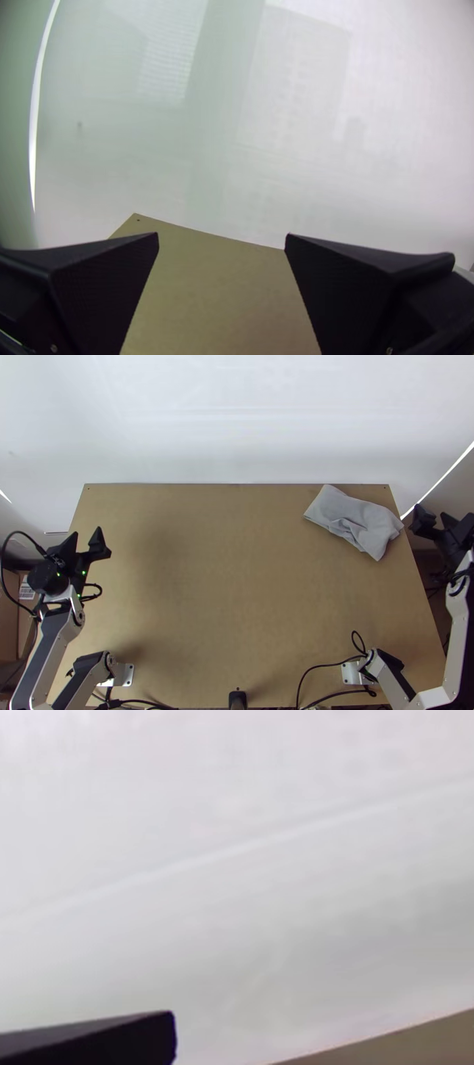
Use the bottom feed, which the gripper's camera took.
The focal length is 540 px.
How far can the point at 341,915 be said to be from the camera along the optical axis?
51.6cm

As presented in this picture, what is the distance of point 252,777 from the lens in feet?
1.539

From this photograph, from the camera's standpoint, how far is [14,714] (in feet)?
1.478

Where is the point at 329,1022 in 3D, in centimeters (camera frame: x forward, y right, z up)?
(56.1, 9.7, -14.5)

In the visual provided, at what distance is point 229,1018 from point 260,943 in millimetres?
96

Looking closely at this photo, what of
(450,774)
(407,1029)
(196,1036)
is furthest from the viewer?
(196,1036)

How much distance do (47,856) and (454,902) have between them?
0.406 m

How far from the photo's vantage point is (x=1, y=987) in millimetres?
564

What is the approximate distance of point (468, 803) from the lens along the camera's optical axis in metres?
0.470

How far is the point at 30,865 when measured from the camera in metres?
0.508

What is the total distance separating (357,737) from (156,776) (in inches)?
7.09

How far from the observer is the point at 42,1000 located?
0.567 metres

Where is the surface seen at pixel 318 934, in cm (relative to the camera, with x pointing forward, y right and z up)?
(52.4, 7.9, -4.6)

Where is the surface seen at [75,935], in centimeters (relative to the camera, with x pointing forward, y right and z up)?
(53.5, -16.7, -4.9)

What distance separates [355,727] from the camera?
0.448 metres

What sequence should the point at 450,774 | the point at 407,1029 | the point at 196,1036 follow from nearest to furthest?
the point at 450,774, the point at 407,1029, the point at 196,1036

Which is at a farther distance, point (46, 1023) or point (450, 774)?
point (46, 1023)

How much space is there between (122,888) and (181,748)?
0.478ft

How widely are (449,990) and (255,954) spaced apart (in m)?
0.217

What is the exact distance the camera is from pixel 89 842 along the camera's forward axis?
49.7cm

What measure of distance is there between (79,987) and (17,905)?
0.110 metres

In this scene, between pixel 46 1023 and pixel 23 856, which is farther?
pixel 46 1023
